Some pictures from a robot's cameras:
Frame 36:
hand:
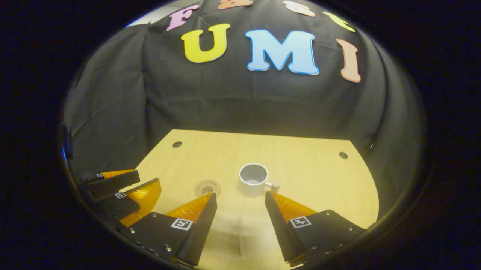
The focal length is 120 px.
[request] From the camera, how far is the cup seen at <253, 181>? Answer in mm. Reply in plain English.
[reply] The z-distance from the camera to the cup seen at <253, 181> is 381 mm.
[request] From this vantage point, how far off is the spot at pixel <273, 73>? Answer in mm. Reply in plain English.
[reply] The camera's distance to the spot at pixel <273, 73> comes out to 490 mm.
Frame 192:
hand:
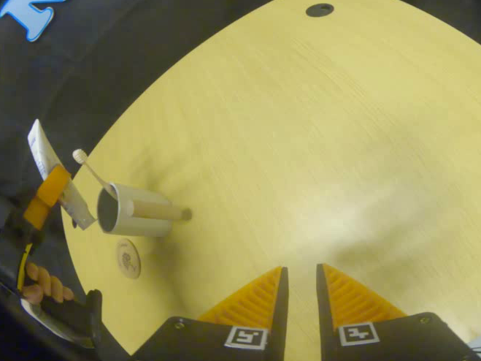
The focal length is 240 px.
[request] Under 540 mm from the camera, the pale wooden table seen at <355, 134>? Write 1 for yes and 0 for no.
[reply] 1
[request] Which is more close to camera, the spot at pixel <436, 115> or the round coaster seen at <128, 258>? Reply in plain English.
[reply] For the spot at pixel <436, 115> versus the round coaster seen at <128, 258>, closer to the camera is the spot at pixel <436, 115>.
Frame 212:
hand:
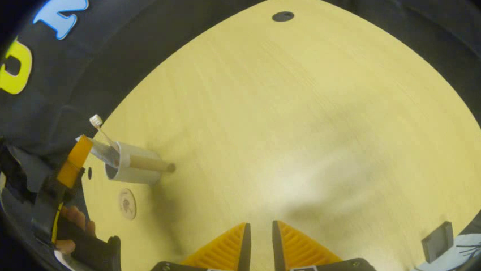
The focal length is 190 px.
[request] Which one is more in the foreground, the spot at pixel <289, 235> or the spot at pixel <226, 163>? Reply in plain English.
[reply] Depth-wise, of the spot at pixel <289, 235> and the spot at pixel <226, 163>, the nearer is the spot at pixel <289, 235>.
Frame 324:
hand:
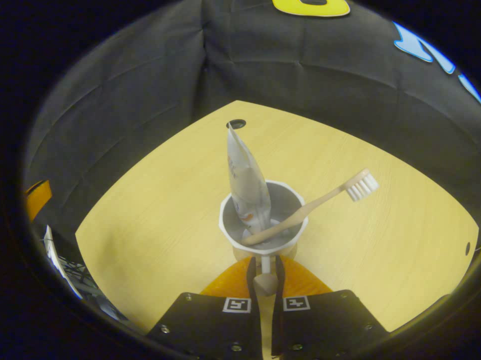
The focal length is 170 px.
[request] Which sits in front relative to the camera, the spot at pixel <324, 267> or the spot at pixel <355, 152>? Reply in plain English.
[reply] Looking at the spot at pixel <324, 267> and the spot at pixel <355, 152>, what sits nearer the lens is the spot at pixel <324, 267>.
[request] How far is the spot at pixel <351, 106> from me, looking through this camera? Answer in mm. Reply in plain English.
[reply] From where the picture was taken, the spot at pixel <351, 106> is about 344 mm away.
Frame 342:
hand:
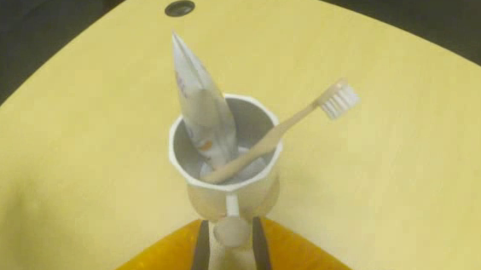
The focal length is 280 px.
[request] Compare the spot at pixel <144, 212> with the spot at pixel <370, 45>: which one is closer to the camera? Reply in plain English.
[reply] Measured from the camera, the closer of the spot at pixel <144, 212> and the spot at pixel <370, 45> is the spot at pixel <144, 212>.
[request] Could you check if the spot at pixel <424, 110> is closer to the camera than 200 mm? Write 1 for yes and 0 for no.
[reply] 0
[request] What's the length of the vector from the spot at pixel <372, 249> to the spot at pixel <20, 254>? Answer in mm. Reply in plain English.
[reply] The straight-line distance between the spot at pixel <372, 249> and the spot at pixel <20, 254> is 409 mm.
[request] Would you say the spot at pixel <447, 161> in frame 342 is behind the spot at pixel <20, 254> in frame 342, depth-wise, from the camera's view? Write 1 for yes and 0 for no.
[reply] 1
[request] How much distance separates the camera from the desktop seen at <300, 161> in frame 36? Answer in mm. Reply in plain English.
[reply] The depth at the desktop seen at <300, 161> in frame 36 is 458 mm.
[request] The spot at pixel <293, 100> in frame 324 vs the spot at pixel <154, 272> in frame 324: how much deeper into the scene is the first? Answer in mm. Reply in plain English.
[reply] Behind the spot at pixel <154, 272> in frame 324, at a greater camera distance, sits the spot at pixel <293, 100> in frame 324, by 292 mm.
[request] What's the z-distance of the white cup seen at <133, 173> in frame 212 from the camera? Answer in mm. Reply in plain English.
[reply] The range from the camera to the white cup seen at <133, 173> in frame 212 is 296 mm.
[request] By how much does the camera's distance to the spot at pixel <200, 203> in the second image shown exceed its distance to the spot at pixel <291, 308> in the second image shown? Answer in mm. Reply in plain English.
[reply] The depth gap between the spot at pixel <291, 308> in the second image shown and the farther spot at pixel <200, 203> in the second image shown is 101 mm.
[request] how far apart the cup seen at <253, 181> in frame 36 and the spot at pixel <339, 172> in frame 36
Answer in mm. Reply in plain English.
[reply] The spot at pixel <339, 172> in frame 36 lies at a distance from the cup seen at <253, 181> in frame 36 of about 367 mm.
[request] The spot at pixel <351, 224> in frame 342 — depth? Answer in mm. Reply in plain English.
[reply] The spot at pixel <351, 224> in frame 342 is at a depth of 265 mm.
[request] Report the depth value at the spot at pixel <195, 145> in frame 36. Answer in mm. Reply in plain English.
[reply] The range from the camera to the spot at pixel <195, 145> in frame 36 is 590 mm.
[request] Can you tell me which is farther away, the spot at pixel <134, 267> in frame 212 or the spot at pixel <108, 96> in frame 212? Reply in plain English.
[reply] Comparing how far the spot at pixel <134, 267> in frame 212 and the spot at pixel <108, 96> in frame 212 are from the camera, the farther is the spot at pixel <108, 96> in frame 212.
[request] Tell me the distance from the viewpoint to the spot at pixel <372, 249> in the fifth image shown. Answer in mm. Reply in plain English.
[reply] The spot at pixel <372, 249> in the fifth image shown is at a depth of 251 mm.
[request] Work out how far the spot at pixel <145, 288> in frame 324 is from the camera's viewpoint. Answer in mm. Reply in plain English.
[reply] The depth at the spot at pixel <145, 288> in frame 324 is 181 mm.
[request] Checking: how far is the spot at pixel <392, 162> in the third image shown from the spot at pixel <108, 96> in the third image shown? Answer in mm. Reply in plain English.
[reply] Between the spot at pixel <392, 162> in the third image shown and the spot at pixel <108, 96> in the third image shown, the distance is 847 mm.
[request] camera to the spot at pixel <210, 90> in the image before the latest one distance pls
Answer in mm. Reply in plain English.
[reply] In camera coordinates, the spot at pixel <210, 90> in the image before the latest one has a depth of 755 mm.
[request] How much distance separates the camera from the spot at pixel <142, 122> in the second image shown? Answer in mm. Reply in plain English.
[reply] Relative to the camera, the spot at pixel <142, 122> in the second image shown sits at a depth of 482 mm.
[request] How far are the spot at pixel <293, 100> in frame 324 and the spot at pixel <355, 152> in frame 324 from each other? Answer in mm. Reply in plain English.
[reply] The distance separating the spot at pixel <293, 100> in frame 324 and the spot at pixel <355, 152> in frame 324 is roughly 311 mm.
